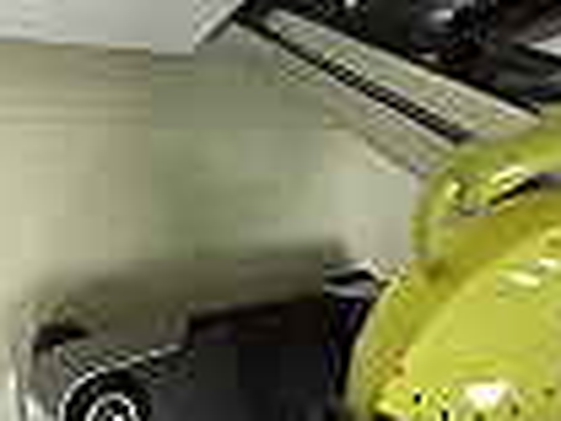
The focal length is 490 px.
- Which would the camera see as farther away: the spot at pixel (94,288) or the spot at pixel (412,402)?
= spot at pixel (94,288)
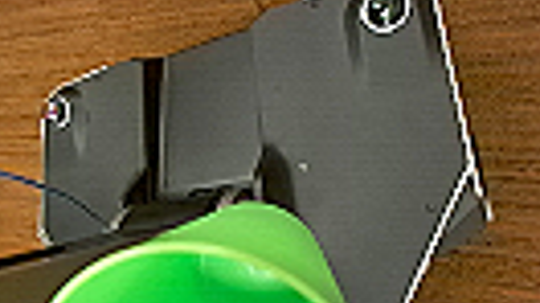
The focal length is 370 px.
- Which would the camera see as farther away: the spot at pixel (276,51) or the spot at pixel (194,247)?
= spot at pixel (276,51)
